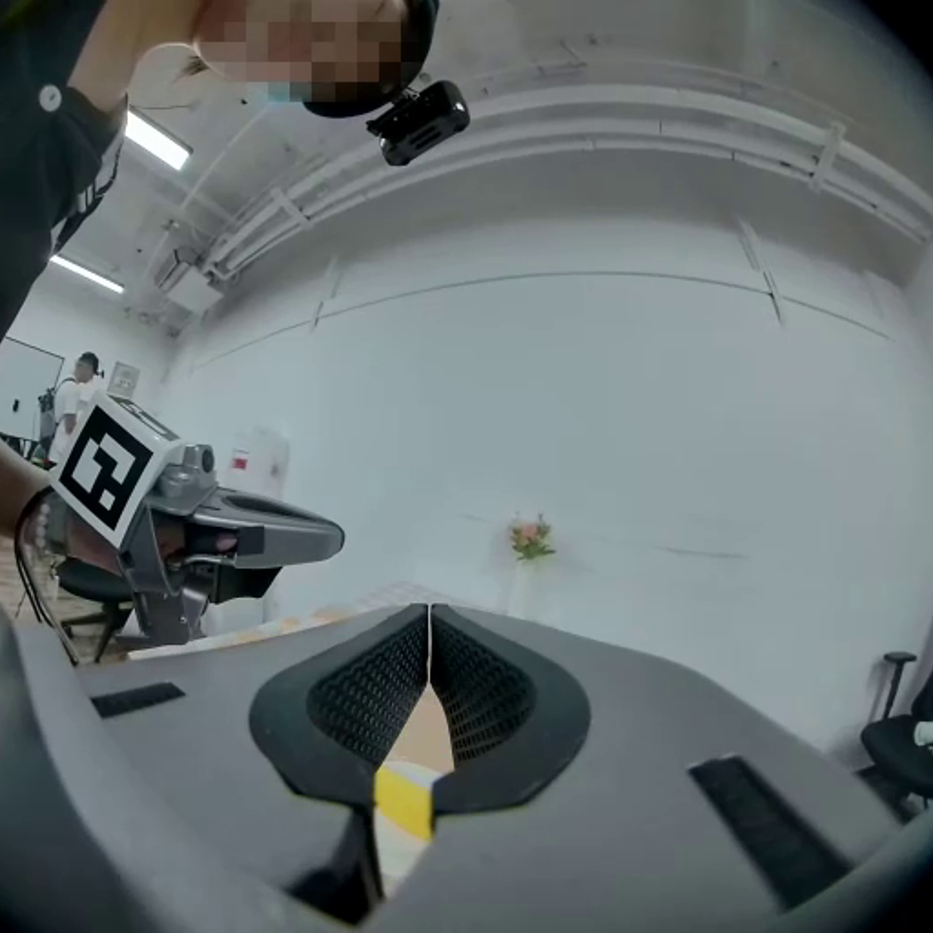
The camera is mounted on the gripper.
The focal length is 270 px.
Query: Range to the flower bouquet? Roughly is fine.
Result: 76 centimetres
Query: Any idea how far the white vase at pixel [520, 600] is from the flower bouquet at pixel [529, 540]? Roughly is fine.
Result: 21 centimetres
